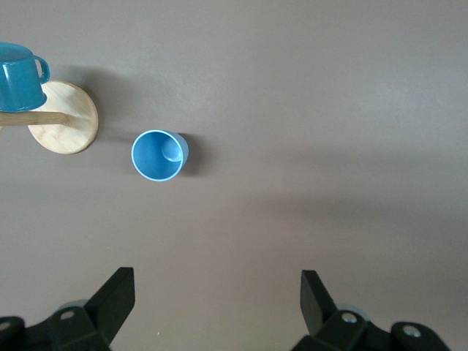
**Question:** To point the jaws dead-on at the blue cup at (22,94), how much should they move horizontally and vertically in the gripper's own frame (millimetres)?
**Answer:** Move the gripper 284 mm to the left and 157 mm up.

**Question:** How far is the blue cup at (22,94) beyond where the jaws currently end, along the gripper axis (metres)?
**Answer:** Close to 0.235 m.

